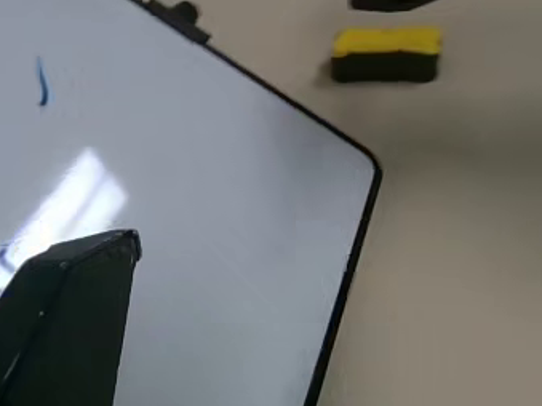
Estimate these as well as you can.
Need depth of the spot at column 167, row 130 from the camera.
About 25.8 centimeters.
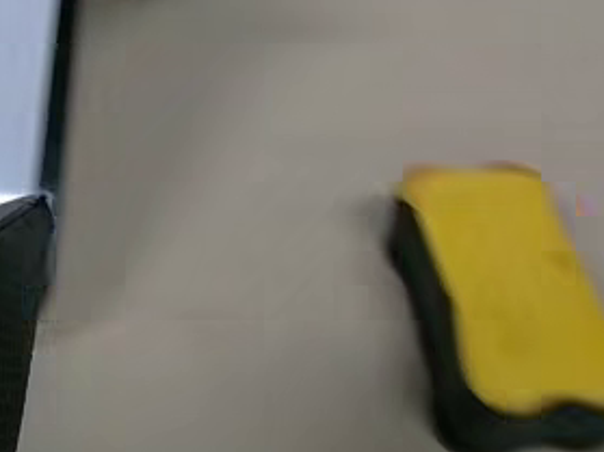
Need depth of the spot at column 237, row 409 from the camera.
About 18.6 centimeters.
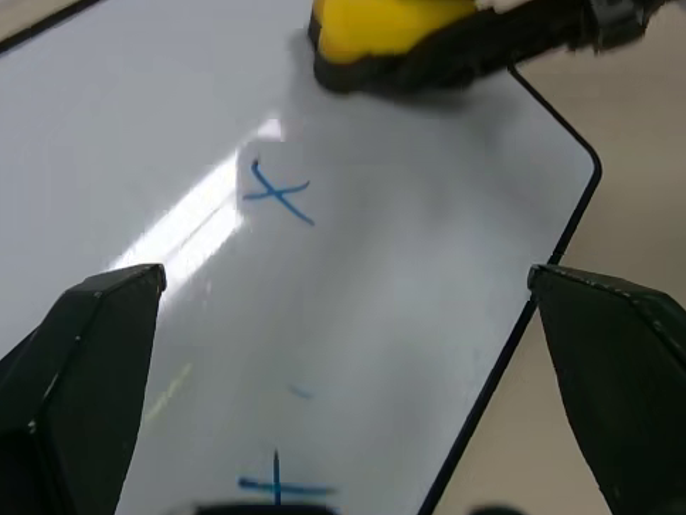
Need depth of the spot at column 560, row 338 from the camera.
About 9.8 centimeters.
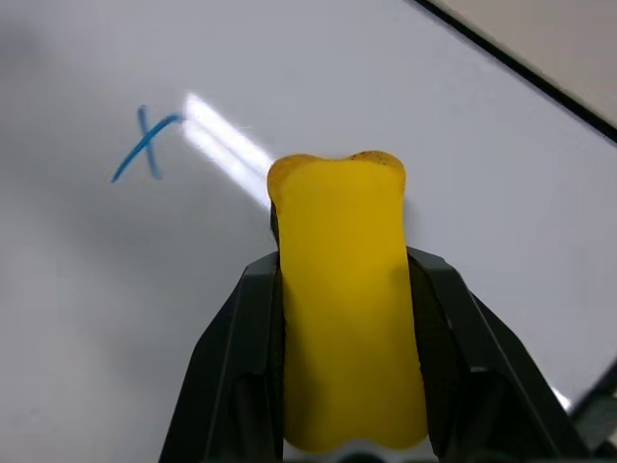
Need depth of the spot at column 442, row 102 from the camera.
About 13.3 centimeters.
